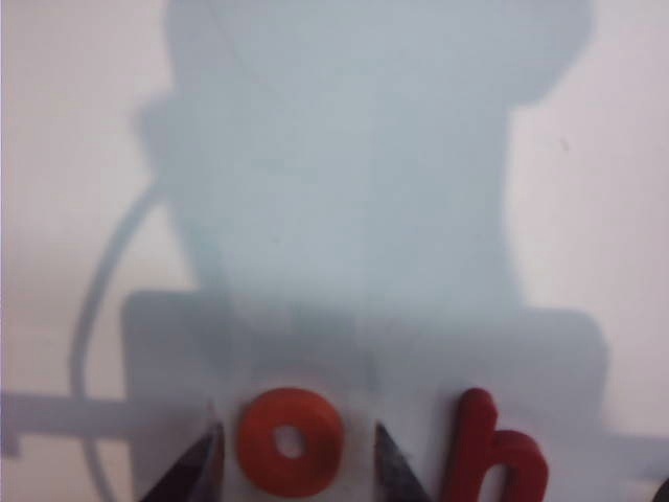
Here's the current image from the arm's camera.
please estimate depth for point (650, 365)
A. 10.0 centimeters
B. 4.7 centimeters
A
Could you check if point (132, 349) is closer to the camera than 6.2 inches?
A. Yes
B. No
A
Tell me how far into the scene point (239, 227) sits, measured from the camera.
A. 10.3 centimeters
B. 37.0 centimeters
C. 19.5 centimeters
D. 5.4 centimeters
A
